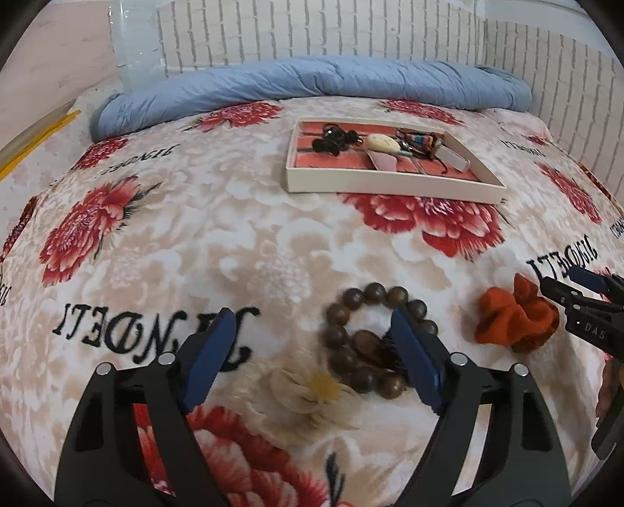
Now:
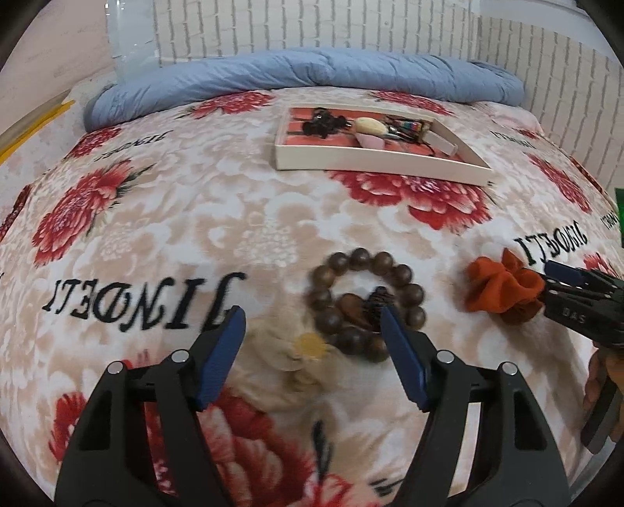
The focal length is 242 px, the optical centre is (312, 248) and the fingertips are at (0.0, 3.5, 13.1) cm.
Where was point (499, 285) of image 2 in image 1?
[508, 318]
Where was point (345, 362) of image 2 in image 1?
[358, 400]
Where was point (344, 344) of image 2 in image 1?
[358, 383]
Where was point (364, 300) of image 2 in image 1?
[378, 337]
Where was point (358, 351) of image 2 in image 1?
[371, 390]
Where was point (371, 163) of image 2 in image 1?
[384, 186]
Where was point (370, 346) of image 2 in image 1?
[383, 385]
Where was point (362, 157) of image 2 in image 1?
[375, 179]
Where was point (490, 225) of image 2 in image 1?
[503, 248]
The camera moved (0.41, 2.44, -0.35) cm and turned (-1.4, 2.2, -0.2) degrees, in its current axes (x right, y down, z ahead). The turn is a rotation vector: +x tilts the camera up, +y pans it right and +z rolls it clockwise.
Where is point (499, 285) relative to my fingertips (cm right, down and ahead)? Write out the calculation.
Same point in image 1: (508, 318)
Lens distortion: too large to triangulate
Estimated depth ~ 14.0 cm
Right of the camera ~ 14.1 cm
Down from the camera ~ 2.8 cm
Offset = (right, down, depth) - fingertips = (14.1, 2.8, 14.0) - (0.0, 3.5, 13.1) = (14.1, -0.7, 0.9) cm
Between the fingers? no
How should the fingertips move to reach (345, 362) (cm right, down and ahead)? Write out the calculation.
Same point in image 1: (358, 400)
Lens distortion: too large to triangulate
Estimated depth ~ 14.2 cm
Right of the camera ~ 2.1 cm
Down from the camera ~ 7.3 cm
Offset = (right, down, depth) - fingertips = (2.1, 7.3, 14.2) - (0.0, 3.5, 13.1) = (2.1, 3.8, 1.1) cm
Between the fingers? no
